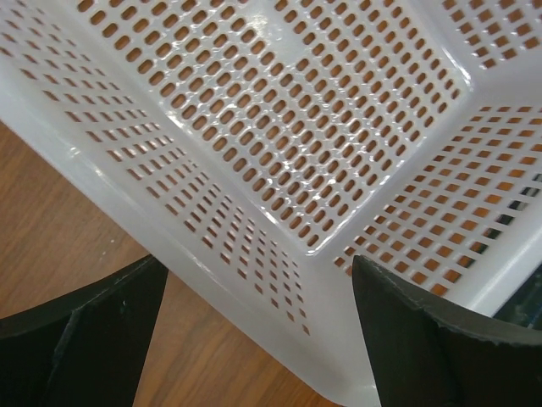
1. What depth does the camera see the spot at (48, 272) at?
8.4in
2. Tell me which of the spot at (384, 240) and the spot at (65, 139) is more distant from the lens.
the spot at (384, 240)
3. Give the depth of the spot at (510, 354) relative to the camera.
1.9in
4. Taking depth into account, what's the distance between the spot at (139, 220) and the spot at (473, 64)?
10.2in
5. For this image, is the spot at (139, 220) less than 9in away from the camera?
yes
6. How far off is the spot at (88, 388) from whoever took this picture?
3.4in
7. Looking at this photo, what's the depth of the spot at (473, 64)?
9.6in
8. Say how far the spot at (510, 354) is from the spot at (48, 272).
9.8in
